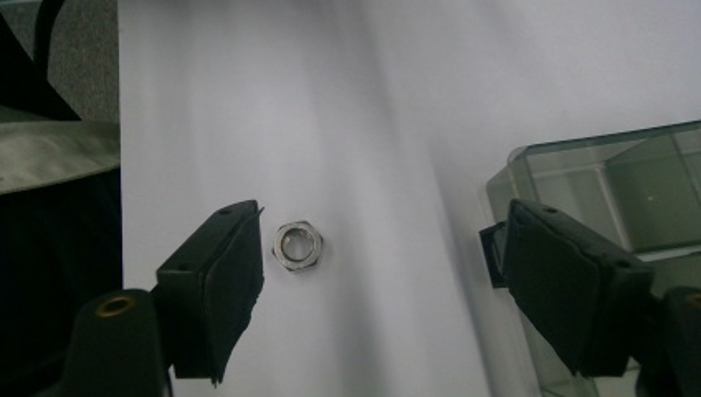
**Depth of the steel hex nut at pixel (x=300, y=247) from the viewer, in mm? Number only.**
169

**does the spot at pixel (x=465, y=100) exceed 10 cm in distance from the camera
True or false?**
True.

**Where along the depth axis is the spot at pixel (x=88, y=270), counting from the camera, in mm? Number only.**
209

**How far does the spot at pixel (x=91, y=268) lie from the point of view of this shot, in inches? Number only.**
8.3

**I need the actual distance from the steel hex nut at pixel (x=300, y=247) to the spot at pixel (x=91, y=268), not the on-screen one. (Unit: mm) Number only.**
136

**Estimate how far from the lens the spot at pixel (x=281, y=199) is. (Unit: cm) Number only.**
17.7

